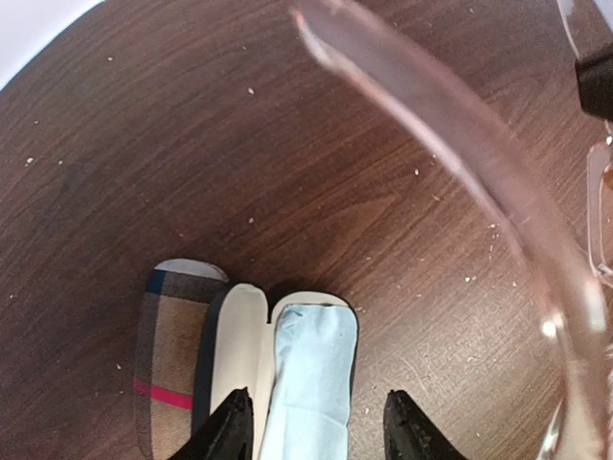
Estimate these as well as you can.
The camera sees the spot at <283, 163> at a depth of 24 cm.
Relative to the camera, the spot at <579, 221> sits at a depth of 23 cm.
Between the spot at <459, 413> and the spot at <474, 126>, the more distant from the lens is the spot at <474, 126>.
